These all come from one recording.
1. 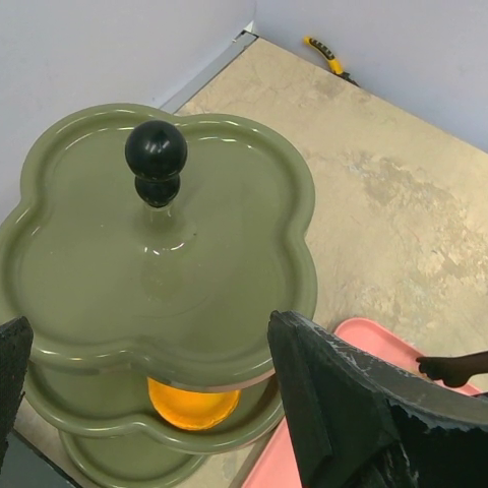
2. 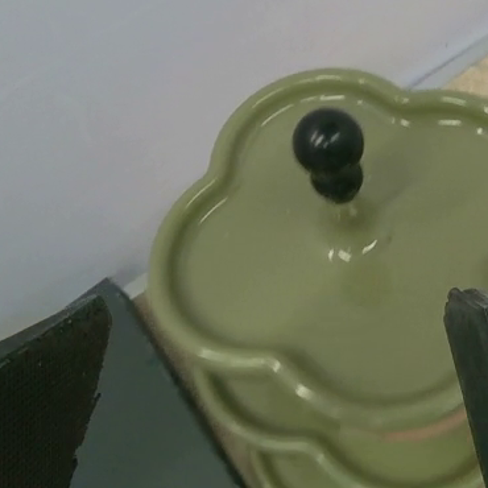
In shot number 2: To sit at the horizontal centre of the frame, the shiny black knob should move left.
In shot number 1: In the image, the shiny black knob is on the left.
